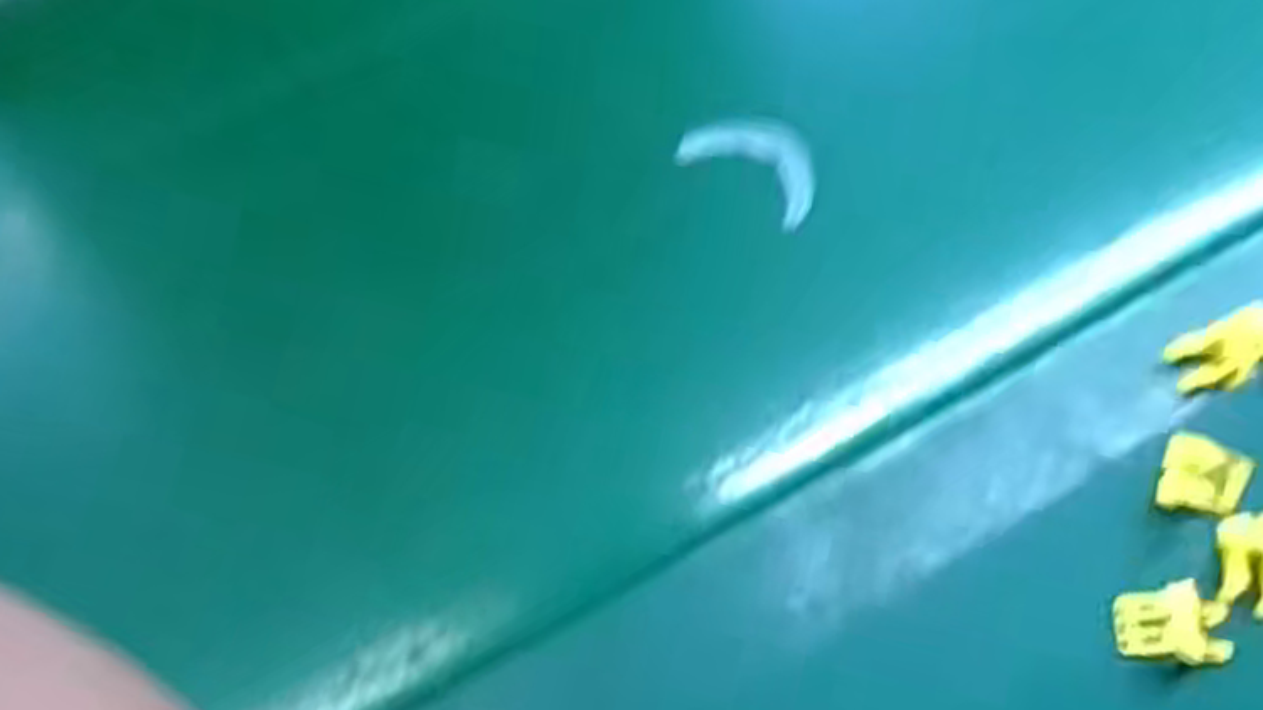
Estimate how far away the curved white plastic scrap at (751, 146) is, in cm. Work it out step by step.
Edges: (685, 132), (811, 210)
Real size ≈ 6.6 cm
Apparent size = √((811 - 685)² + (210 - 132)²) = 148 px
Focal length ≈ 1190 px
Distance from the camera = focal length × real size / apparent size = 1190 × 6.6 / 148 = 53.1 cm
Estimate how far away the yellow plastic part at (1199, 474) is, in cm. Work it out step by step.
Edges: (1161, 463), (1249, 483)
Real size ≈ 3.3 cm
Apparent size = √((1249 - 1161)² + (483 - 463)²) = 90 px
Distance from the camera = focal length × real size / apparent size = 1190 × 3.3 / 90 = 43.6 cm
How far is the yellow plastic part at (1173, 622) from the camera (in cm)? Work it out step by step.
Edges: (1114, 642), (1233, 642)
Real size ≈ 4.1 cm
Apparent size = 1233 - 1114 = 119 px
Distance from the camera = focal length × real size / apparent size = 1190 × 4.1 / 119 = 41.0 cm
